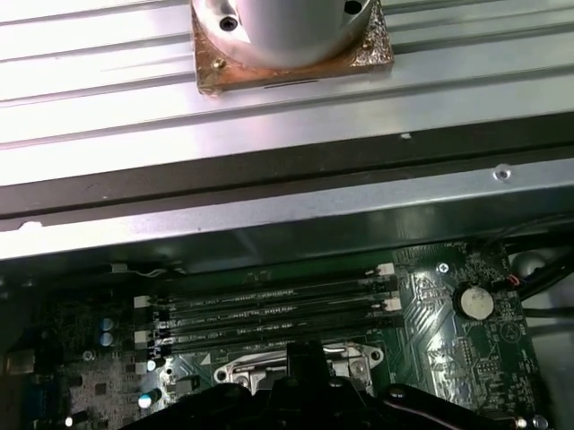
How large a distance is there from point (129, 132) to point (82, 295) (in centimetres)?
12.9

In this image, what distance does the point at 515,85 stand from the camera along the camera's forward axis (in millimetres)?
280

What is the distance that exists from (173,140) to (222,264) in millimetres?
119

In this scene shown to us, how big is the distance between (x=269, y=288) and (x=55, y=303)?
0.460ft

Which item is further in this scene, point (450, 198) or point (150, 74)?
point (150, 74)

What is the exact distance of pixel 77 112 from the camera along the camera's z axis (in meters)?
0.285

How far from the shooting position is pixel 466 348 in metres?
0.215

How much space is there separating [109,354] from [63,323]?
0.123 ft

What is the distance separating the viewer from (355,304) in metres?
0.221

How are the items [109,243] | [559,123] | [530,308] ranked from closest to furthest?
1. [109,243]
2. [530,308]
3. [559,123]

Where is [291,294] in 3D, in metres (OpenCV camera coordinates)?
(0.004, 0.048, 0.224)

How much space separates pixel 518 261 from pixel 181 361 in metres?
0.232

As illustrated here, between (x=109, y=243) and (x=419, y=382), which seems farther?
(x=419, y=382)

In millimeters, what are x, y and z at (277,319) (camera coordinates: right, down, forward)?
(-5, 63, 221)

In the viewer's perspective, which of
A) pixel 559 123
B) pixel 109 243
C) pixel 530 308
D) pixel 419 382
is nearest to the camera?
pixel 109 243

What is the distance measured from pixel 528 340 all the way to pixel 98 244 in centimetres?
24.3

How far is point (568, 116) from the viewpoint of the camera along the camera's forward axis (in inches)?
10.61

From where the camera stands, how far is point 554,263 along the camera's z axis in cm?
23.3

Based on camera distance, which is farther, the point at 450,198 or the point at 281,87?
the point at 281,87

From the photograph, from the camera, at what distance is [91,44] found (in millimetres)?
300

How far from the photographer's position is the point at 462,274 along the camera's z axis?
226mm

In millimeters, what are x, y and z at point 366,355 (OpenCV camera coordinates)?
(49, 82, 213)

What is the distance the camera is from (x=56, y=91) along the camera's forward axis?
0.951ft
